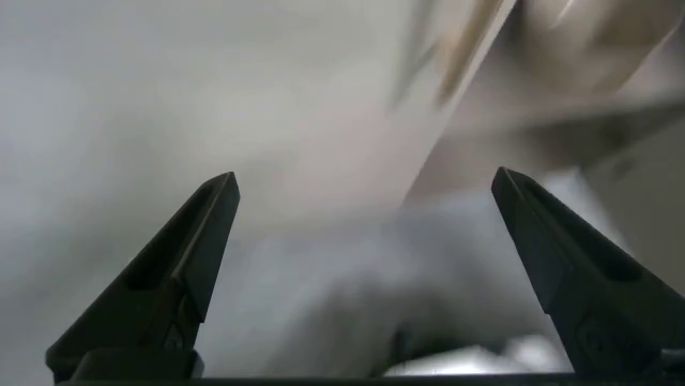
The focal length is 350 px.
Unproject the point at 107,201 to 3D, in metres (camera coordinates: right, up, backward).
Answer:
(-0.211, -0.004, -0.313)

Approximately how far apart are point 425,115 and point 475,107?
12.1 cm

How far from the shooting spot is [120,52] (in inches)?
6.42

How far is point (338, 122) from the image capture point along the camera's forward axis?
0.923 ft

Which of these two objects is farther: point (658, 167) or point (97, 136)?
point (658, 167)

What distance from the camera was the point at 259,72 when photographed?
201mm

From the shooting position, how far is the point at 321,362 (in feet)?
2.202

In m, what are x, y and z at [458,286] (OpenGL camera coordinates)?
(0.242, -0.186, -0.725)

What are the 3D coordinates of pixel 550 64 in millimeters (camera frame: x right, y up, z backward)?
(247, 156, -412)

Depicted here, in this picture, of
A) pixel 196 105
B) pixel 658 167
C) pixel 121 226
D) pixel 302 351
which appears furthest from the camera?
pixel 302 351

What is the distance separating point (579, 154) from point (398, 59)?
0.605 m

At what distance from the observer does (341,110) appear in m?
0.264

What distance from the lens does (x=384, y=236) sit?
754 mm

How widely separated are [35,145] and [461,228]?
720 mm

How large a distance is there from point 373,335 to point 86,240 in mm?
513

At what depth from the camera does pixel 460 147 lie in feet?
2.225

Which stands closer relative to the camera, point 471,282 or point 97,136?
point 97,136

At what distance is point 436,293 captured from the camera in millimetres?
720

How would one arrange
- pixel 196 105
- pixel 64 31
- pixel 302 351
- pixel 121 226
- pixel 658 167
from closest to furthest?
pixel 64 31
pixel 196 105
pixel 121 226
pixel 658 167
pixel 302 351

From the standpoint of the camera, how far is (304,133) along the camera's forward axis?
283mm

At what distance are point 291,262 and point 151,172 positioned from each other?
473 millimetres

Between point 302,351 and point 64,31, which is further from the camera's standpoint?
point 302,351

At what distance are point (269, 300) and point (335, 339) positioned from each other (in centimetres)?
15.2
